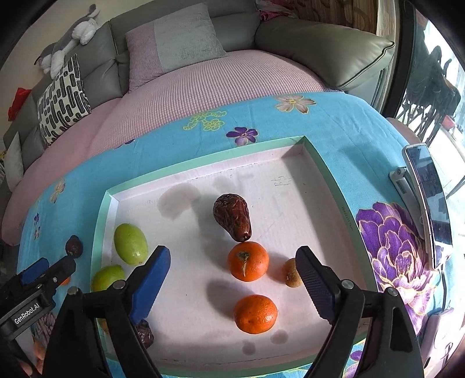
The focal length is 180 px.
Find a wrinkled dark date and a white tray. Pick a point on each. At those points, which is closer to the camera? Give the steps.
Wrinkled dark date: pixel (230, 208), depth ≈ 15.6 cm
White tray: pixel (294, 210), depth ≈ 18.4 cm
Compare the depths: 15.6 < 18.4
Closer to the camera: wrinkled dark date
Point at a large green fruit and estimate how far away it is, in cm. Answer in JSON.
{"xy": [130, 240], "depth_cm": 16.4}
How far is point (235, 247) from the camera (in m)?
0.151
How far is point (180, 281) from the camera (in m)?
0.166
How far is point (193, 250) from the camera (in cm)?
18.1
